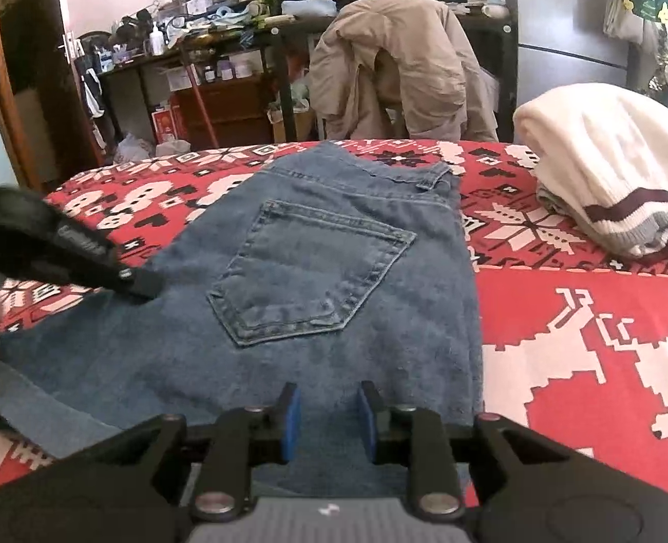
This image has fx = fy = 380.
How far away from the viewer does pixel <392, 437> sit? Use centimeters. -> 8.5 cm
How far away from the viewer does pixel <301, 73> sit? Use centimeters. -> 165.7 cm
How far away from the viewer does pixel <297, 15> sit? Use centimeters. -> 126.9 cm
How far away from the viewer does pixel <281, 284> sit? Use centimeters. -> 23.1 cm
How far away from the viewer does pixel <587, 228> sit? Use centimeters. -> 26.8 cm
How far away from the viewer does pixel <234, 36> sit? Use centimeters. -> 146.2 cm
